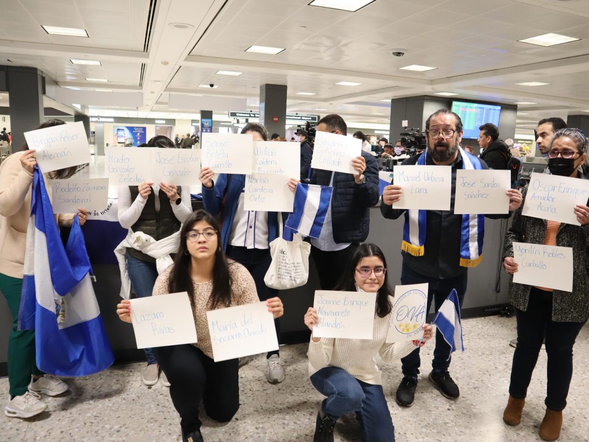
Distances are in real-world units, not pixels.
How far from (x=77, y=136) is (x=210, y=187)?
0.69m

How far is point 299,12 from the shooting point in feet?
18.1

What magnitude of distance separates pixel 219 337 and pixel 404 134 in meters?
4.40

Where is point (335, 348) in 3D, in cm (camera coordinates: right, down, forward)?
(20, 61, 212)

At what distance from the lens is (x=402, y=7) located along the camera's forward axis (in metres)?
5.14

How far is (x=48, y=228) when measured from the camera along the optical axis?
7.09 ft

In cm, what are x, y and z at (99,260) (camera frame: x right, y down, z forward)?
(-118, 24, 272)

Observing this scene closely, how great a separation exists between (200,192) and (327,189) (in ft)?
5.95

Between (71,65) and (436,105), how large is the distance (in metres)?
9.37

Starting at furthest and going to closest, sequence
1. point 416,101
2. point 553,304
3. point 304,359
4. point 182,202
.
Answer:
1. point 416,101
2. point 304,359
3. point 182,202
4. point 553,304

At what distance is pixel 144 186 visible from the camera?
7.62 ft

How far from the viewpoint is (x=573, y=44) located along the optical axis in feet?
21.1

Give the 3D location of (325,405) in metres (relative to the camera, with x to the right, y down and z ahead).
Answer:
(0.14, 0.83, 2.00)

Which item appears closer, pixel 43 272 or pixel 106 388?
pixel 43 272

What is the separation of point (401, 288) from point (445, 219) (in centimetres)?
57

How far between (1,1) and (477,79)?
27.4ft

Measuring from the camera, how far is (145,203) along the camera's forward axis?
239cm

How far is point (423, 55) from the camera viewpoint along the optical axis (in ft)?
25.3

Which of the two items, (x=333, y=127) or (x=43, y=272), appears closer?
(x=43, y=272)

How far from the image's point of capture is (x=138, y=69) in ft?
36.0

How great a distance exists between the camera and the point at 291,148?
237cm

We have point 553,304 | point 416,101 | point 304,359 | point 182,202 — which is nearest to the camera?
point 553,304
